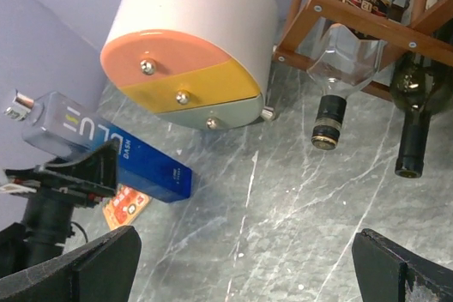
The distance from the fingertips to the dark green bottle is 0.35 meters.
Compared with the fingertips, the rack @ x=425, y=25 sits off to the side by 0.17 meters to the right.
The side of the gripper that the black cap @ x=332, y=105 is on is the right.
